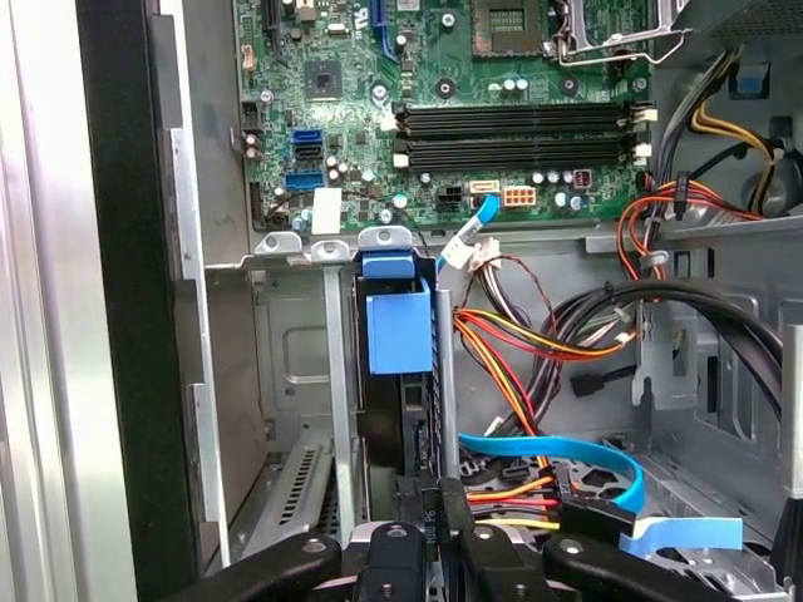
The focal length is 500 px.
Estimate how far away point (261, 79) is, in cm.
28.8
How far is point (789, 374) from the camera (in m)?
0.168
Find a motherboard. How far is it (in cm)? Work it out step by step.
Pixel: (408, 107)
Endpoints: (242, 116), (643, 116)
Apparent span = 643 - 242 = 401 px
Physical span ≈ 23.1 cm
Depth = focal length × physical span / apparent span = 500 × 23.1 / 401 = 28.8 cm
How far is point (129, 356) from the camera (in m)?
0.143
